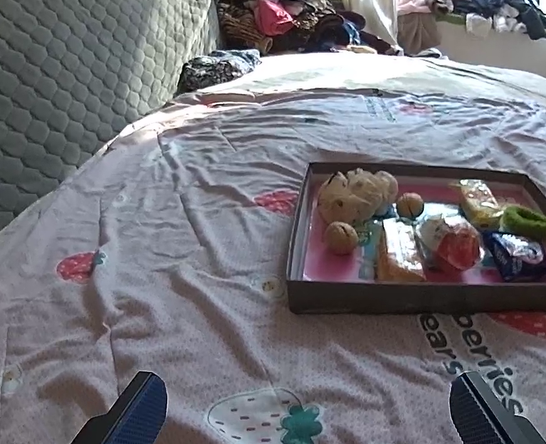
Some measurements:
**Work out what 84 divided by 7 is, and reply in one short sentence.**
84 divided by 7 is 12.

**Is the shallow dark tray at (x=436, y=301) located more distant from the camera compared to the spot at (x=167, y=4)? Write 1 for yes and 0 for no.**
0

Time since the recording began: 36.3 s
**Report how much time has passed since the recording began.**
36.3 seconds

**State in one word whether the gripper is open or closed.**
Open

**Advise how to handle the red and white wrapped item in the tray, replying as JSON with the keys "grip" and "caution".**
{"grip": "close gently around its sides", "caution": "avoid squeezing hard, as the wrapping could tear or the contents be crushed"}

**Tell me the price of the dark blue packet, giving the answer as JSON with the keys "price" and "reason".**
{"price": null, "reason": "can't tell the price from the photo"}

